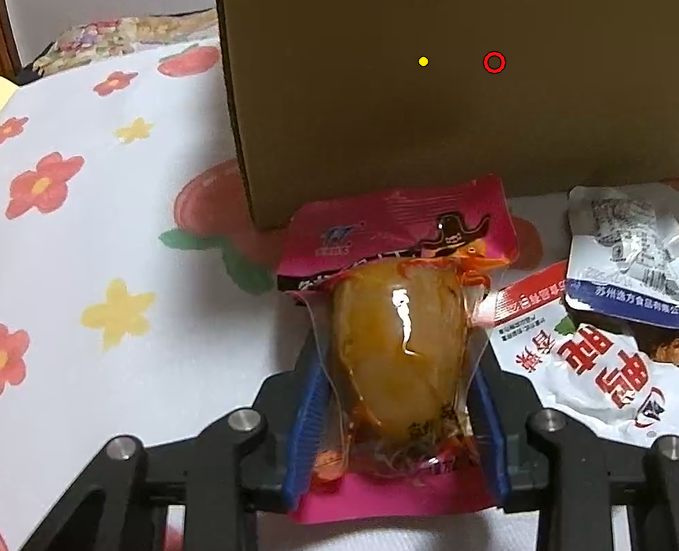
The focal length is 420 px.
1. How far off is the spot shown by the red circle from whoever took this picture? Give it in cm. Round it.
Around 12 cm.
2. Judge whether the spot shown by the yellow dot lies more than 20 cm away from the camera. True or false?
False.
